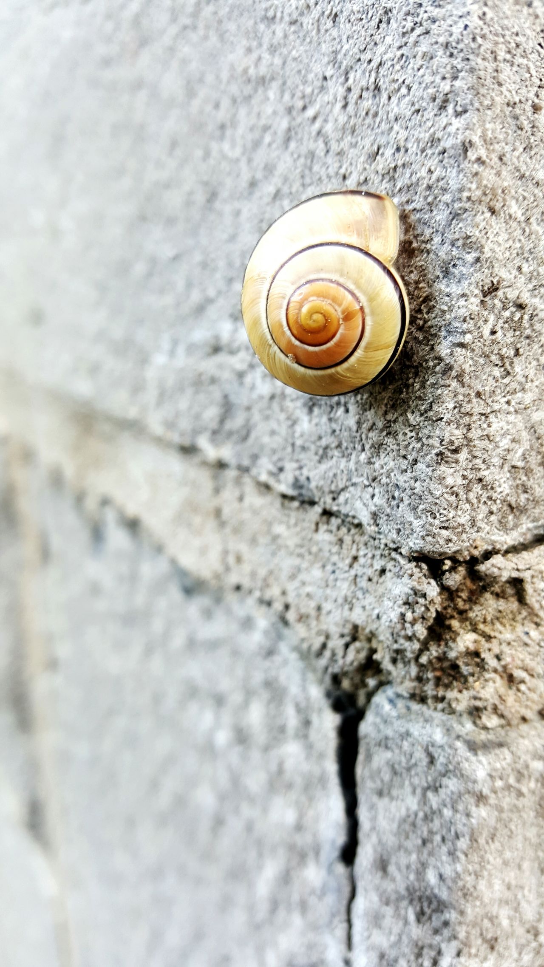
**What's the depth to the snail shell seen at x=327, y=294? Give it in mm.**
73 mm

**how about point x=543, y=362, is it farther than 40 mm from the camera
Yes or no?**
Yes

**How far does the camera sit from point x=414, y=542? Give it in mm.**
81 mm

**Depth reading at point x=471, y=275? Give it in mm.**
75 mm

